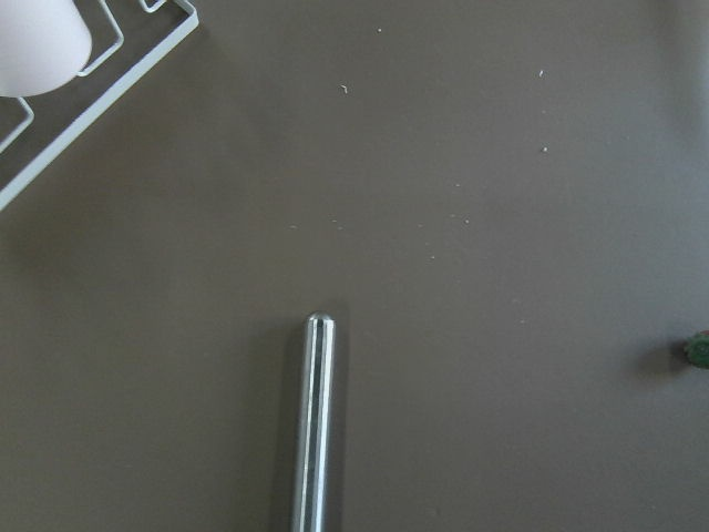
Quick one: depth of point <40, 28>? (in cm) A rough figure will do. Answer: Somewhere near 28 cm.
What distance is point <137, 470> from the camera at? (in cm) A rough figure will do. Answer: Its depth is about 35 cm.
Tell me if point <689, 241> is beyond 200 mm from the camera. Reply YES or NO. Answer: YES
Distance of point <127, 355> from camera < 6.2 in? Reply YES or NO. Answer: NO
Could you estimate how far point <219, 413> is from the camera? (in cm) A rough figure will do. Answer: It's 37 cm away.
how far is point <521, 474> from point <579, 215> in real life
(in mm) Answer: Roughly 215 mm.
